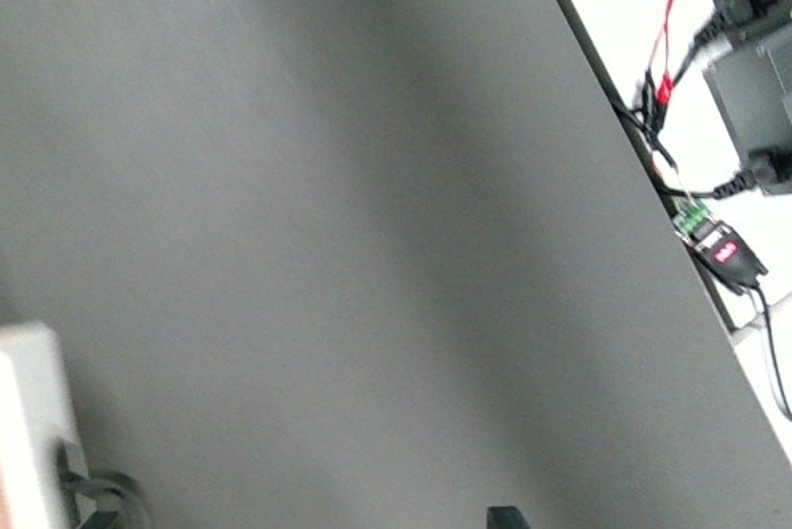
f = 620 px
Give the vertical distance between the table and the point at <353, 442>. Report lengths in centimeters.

0.0 centimeters.

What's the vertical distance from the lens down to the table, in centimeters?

44.7 centimeters.

